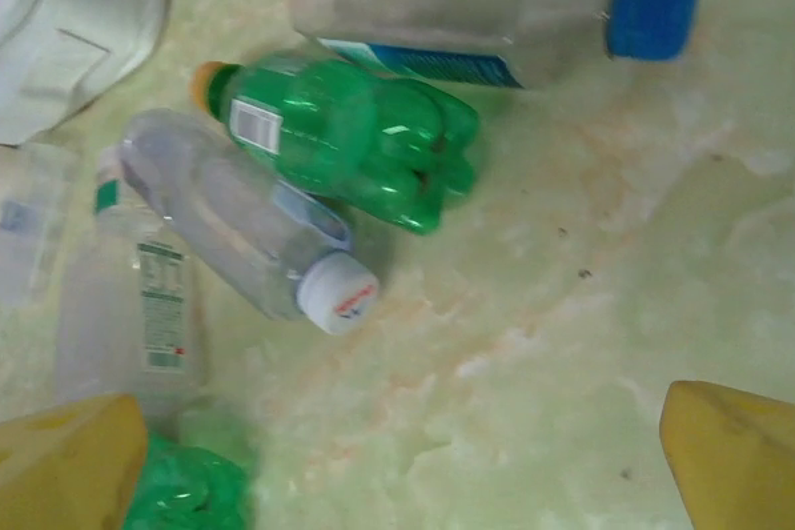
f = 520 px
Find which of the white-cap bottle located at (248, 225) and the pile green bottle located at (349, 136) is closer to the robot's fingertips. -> The pile green bottle
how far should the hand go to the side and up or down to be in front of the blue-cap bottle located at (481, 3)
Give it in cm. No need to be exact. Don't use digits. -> Three centimetres right / six centimetres up
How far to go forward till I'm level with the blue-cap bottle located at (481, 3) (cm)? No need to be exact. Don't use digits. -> Thirteen centimetres
